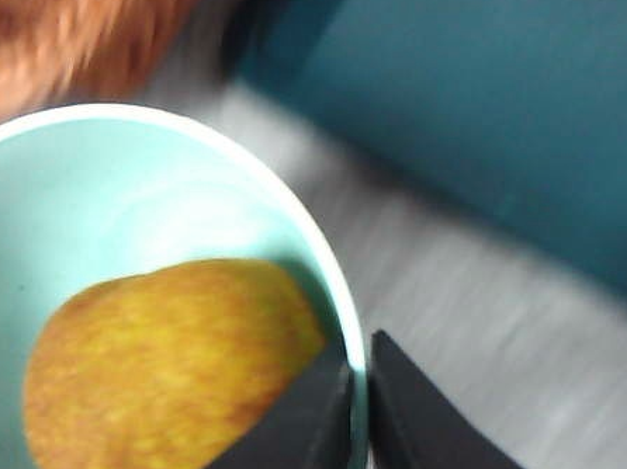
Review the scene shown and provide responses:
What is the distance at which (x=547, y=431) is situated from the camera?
0.191m

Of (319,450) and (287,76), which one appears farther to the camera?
(287,76)

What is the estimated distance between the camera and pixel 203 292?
0.129 metres

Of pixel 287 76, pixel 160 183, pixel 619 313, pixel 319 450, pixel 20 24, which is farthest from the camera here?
pixel 20 24

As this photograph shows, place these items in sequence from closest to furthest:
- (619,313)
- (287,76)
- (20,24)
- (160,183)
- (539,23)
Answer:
1. (160,183)
2. (619,313)
3. (539,23)
4. (287,76)
5. (20,24)

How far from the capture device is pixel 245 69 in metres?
0.250

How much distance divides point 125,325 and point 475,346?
0.388 feet

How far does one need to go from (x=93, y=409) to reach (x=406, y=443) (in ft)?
0.218

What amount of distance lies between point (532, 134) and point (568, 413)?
0.298 ft

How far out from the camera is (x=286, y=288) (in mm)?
137

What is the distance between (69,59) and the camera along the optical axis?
20.2cm

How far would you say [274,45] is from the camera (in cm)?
24.8

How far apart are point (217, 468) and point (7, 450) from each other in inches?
4.20

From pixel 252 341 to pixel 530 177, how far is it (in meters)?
0.125

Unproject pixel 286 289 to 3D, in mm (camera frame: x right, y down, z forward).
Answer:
(-6, 12, 136)

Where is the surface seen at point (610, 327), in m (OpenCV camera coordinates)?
(0.092, 0.029, 0.193)

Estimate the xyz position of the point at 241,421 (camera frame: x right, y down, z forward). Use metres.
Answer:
(-0.013, 0.034, 0.120)

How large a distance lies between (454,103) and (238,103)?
0.277 ft

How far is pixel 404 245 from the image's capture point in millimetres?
218

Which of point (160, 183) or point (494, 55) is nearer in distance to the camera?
point (160, 183)

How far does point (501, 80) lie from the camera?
0.219 metres

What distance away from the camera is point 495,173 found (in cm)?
21.1

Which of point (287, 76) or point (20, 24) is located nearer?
point (287, 76)
